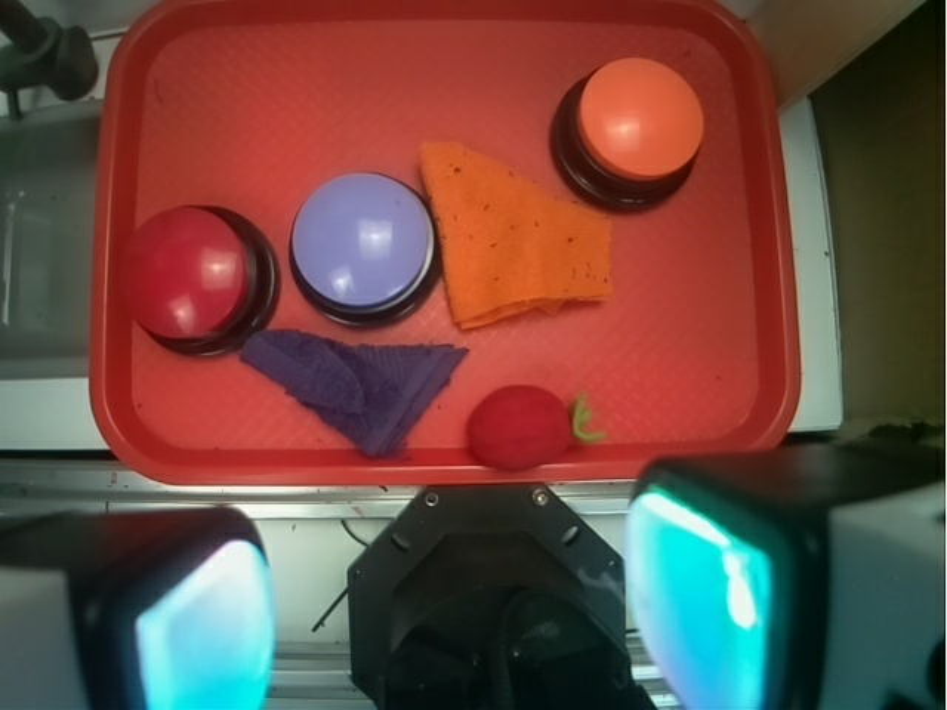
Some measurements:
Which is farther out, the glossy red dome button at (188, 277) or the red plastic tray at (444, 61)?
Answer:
the red plastic tray
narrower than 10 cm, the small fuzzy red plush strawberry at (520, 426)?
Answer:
yes
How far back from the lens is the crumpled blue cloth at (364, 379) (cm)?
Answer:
roughly 26.8 cm
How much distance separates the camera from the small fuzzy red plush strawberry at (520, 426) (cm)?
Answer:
roughly 24.2 cm
